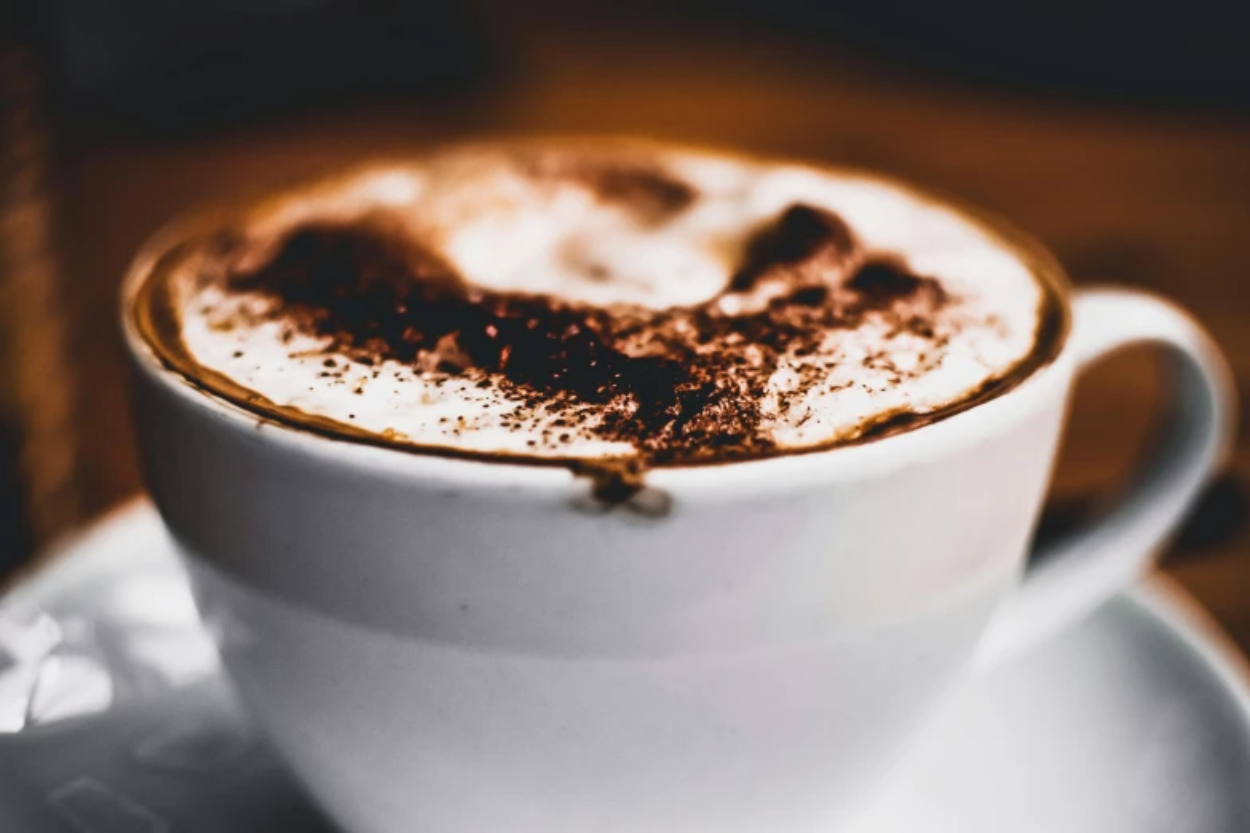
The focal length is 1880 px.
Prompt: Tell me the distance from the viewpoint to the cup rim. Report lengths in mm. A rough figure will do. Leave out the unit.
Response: 170

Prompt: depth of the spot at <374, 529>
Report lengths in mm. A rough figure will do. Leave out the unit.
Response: 176

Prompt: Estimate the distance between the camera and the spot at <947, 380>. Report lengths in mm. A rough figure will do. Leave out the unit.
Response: 188

